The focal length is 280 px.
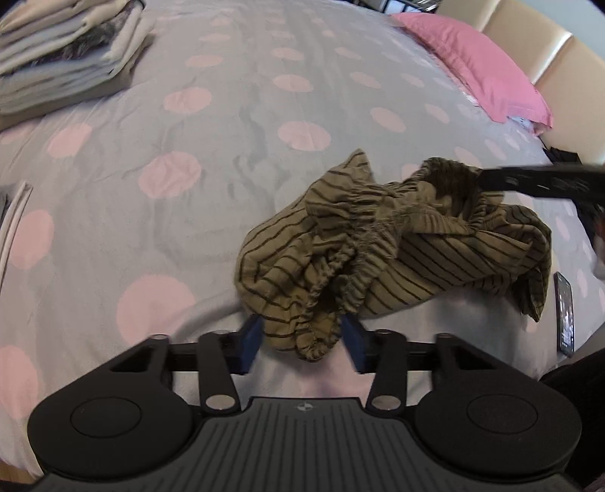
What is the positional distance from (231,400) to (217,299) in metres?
0.169

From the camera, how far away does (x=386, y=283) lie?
0.236 metres

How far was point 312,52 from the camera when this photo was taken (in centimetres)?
48.7

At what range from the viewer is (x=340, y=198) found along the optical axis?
0.663 ft

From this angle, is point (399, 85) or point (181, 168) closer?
point (181, 168)

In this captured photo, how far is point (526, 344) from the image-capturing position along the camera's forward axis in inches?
11.68

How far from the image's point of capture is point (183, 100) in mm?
319

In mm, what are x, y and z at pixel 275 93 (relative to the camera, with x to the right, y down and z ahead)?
(-45, -260, 372)

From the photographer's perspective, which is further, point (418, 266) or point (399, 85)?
point (399, 85)

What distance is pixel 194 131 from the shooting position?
0.298 m

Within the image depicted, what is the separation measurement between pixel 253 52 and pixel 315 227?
0.451 m

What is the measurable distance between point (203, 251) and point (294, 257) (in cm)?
9.3

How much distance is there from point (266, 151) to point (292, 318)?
0.209 meters

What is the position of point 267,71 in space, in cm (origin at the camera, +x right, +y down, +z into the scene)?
(-6.4, -33.0, 40.1)

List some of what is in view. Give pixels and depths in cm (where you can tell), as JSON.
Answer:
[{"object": "crumpled olive striped shorts", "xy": [378, 246], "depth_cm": 17.5}, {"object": "phone", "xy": [565, 310]}]

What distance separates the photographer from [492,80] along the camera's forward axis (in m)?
0.607

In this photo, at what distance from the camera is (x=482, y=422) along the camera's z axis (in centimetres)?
5.0

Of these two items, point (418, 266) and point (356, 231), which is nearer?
point (356, 231)
